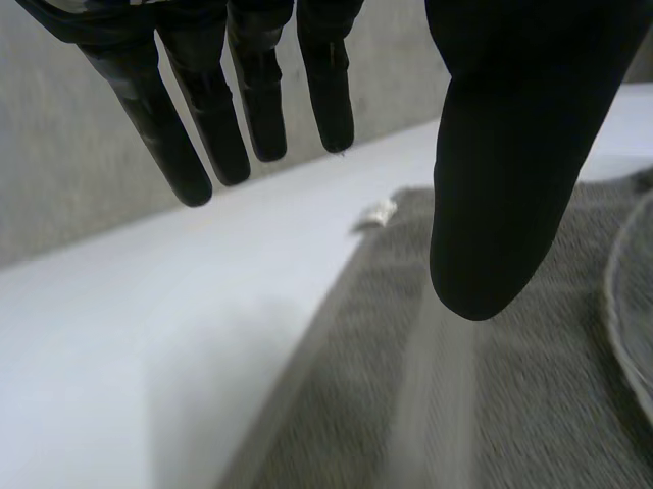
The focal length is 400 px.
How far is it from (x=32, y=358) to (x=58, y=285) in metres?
0.143

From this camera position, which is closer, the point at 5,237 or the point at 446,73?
the point at 5,237

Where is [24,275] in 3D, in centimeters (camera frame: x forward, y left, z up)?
(54.8, 41.8, -3.8)

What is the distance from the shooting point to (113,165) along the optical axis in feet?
1.972

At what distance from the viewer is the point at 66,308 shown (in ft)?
1.496

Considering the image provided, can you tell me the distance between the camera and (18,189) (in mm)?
557

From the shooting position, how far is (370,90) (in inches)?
29.81

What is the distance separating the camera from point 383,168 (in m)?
0.662

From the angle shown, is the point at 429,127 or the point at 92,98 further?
the point at 429,127

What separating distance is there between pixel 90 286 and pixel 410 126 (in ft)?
2.102

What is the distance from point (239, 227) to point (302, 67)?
1.052ft

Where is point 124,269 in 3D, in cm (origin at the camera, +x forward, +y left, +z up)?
(51.1, 26.0, -2.8)

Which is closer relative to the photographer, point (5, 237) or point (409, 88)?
point (5, 237)

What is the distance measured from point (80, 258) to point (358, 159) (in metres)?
0.468

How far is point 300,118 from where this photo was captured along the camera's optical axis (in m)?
0.713

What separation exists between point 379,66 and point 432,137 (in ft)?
0.545

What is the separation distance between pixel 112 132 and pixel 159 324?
346mm

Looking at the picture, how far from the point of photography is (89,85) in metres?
0.559

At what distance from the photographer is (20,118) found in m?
0.536

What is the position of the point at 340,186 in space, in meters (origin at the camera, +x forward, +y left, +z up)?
(0.623, -0.020, 0.095)

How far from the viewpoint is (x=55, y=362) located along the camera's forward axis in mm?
375
